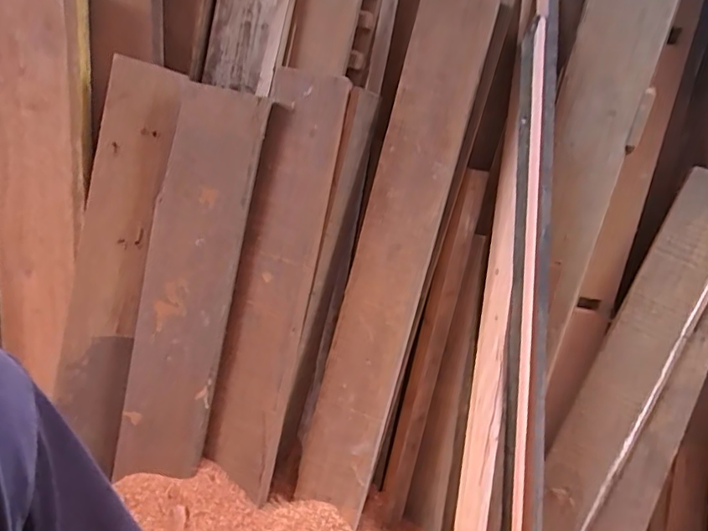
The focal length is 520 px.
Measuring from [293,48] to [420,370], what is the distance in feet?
1.790

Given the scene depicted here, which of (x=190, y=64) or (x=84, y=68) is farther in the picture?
(x=190, y=64)

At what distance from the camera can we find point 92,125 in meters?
0.761

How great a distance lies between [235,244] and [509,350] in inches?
17.46

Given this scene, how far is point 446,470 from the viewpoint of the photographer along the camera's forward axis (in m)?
0.868

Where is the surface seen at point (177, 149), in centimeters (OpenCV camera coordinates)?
(-26.2, -17.2, 76.7)

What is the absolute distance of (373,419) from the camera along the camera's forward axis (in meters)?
0.802

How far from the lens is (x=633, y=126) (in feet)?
2.457

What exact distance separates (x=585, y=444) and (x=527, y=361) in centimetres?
20.7

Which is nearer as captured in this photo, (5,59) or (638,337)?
(5,59)

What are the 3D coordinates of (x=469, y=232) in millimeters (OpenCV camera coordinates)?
(179, -51, 804)

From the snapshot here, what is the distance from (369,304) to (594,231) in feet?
1.203

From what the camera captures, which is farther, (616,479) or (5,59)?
(616,479)

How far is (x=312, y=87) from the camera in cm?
74.0

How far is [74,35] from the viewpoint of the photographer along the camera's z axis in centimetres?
73.8

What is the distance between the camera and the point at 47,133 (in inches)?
29.85

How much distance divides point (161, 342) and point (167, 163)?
10.86 inches

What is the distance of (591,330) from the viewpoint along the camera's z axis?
0.909 m

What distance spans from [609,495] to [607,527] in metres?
0.053

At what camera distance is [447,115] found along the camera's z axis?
733 millimetres

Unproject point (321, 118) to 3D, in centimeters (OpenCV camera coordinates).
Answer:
(-4.7, -21.1, 74.6)
